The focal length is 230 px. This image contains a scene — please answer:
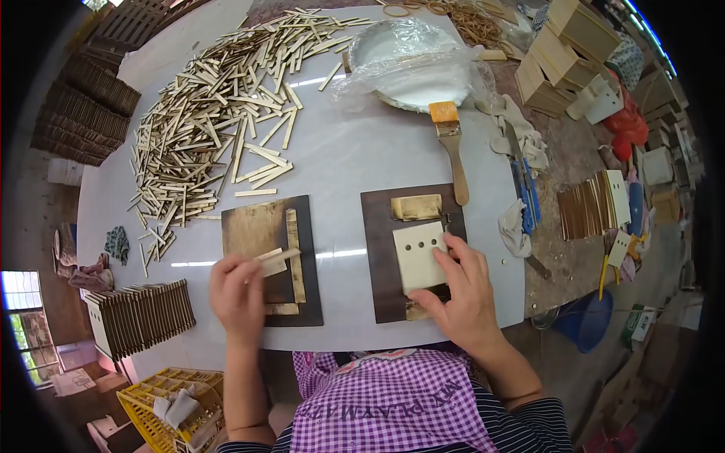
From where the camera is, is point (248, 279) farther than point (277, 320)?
No

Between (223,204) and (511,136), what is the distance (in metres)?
0.52

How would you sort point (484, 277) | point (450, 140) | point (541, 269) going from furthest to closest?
point (541, 269) → point (450, 140) → point (484, 277)

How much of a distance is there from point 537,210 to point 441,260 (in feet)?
0.70

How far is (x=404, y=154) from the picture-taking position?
0.34 meters

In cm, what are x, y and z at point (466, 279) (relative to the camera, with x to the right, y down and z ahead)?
(13.0, 5.7, 24.8)

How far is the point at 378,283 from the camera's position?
1.042 feet

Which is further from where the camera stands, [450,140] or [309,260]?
[309,260]

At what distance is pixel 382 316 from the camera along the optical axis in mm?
312

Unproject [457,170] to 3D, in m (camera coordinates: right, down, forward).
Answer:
(0.142, -0.086, 0.298)

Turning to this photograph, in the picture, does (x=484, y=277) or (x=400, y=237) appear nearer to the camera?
(x=484, y=277)

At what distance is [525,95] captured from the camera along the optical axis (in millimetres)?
324

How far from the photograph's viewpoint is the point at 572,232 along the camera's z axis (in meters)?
0.29

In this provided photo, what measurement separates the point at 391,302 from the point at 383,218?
0.388 ft

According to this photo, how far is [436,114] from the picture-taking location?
27.6cm

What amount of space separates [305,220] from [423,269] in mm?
182

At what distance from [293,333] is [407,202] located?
0.26m

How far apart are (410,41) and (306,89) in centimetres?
20.3

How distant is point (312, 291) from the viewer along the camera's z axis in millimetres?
329

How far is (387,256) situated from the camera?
31.8 centimetres

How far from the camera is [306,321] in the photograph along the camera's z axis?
323 millimetres

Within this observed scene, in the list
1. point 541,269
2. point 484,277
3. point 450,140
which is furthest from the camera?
point 541,269

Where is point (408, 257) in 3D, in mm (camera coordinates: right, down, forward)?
(71, 35, 311)
